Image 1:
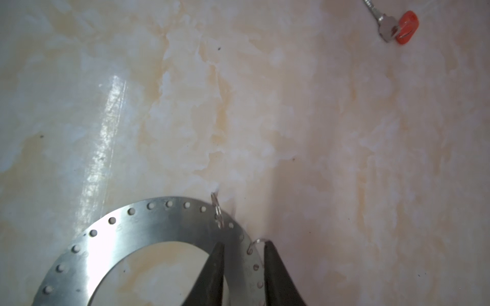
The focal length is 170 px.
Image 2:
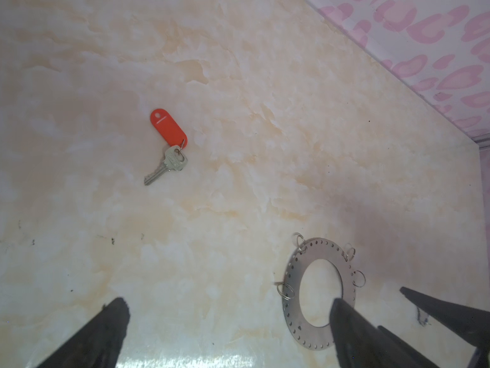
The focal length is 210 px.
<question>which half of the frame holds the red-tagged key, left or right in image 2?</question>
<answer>Left</answer>
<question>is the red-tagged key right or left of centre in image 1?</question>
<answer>Right</answer>
